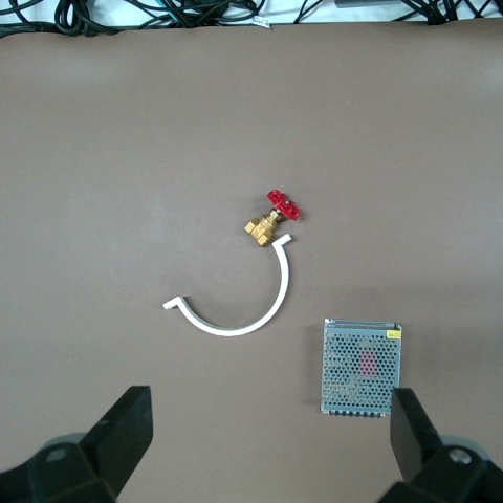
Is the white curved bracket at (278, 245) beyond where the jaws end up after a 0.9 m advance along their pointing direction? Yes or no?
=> no
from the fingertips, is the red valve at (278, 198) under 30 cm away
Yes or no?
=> no
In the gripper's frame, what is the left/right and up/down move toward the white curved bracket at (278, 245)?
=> left 0.015 m / up 0.042 m
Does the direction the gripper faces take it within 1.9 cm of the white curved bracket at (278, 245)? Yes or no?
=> no
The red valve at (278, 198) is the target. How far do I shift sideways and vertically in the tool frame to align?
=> left 0.015 m / up 0.105 m
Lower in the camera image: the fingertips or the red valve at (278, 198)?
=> the fingertips
